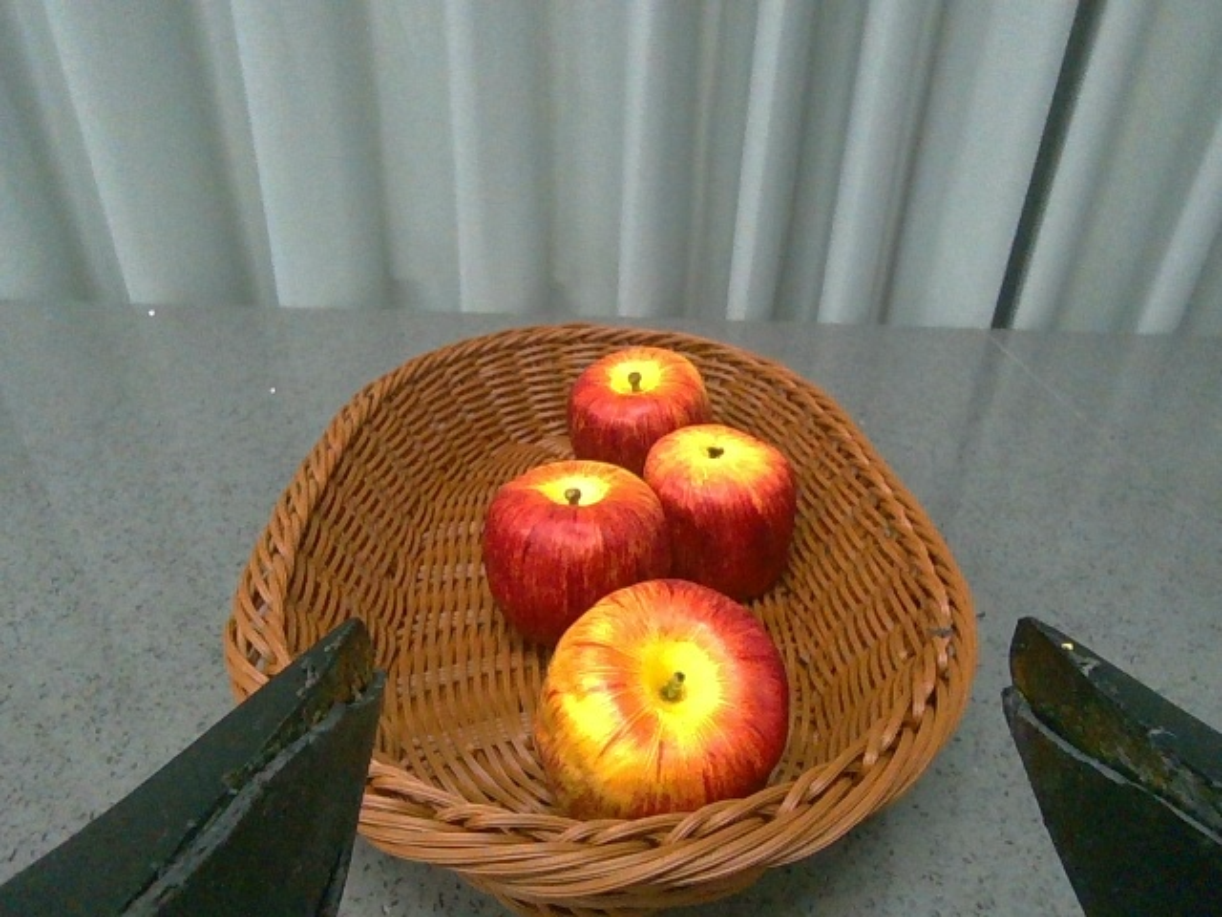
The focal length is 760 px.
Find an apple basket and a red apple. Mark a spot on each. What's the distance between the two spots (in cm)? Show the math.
Apple basket: at (371, 535), depth ~ 32.3 cm
Red apple: at (638, 392), depth ~ 35.5 cm
Offset in the image plane ~ 13.1 cm
Depth offset = 35.5 - 32.3 = 3.2 cm
Total distance = sqrt(offset in the image plane**2 + depth offset**2) = sqrt(13.1**2 + 3.2**2) = 13.5 cm
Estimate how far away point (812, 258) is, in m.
0.687
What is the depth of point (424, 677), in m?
0.279
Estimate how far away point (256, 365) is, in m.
0.560
